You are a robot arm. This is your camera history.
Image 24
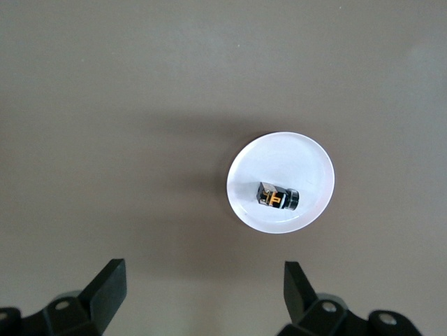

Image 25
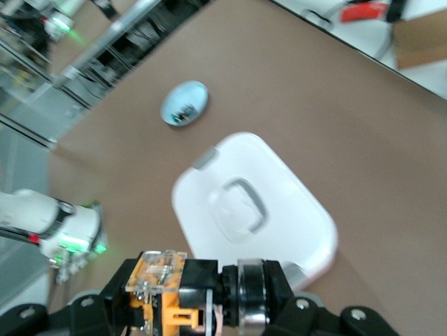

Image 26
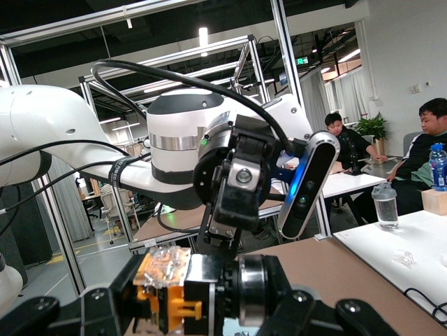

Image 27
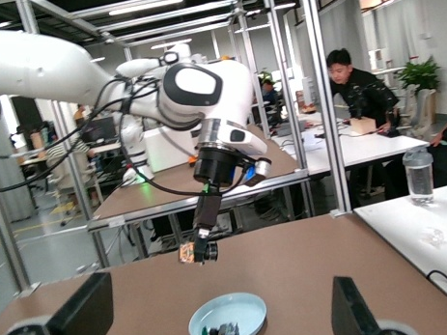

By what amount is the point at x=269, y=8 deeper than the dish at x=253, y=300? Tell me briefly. Estimated 96.9 centimetres.
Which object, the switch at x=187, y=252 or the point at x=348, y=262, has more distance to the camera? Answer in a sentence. The point at x=348, y=262 sits farther back.
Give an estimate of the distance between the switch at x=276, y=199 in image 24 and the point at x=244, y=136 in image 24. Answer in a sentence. I get 11.7 centimetres.
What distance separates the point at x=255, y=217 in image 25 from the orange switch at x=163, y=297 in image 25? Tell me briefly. Roughly 40.0 centimetres.
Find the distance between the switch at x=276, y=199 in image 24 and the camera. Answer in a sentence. It's 45.4 centimetres away.
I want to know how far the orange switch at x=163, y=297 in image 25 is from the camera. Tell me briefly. Somewhere near 12.3 centimetres.
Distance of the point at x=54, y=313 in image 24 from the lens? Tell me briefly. Close to 9.9 centimetres.
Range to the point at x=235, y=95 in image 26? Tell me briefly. Maybe 21.6 centimetres.
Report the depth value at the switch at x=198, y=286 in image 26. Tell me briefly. Maybe 12.5 centimetres.
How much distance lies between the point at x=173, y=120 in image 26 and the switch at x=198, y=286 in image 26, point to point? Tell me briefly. Estimated: 22.0 centimetres.
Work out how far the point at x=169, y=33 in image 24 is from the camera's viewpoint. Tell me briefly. About 40.6 centimetres.
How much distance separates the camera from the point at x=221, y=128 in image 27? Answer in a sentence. I'd say 60.6 centimetres.
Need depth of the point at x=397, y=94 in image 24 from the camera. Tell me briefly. 44.3 centimetres from the camera.
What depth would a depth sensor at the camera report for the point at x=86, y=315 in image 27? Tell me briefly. Close to 13.0 centimetres.
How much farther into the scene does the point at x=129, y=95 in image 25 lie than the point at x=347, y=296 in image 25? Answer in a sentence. That's about 73.0 centimetres.
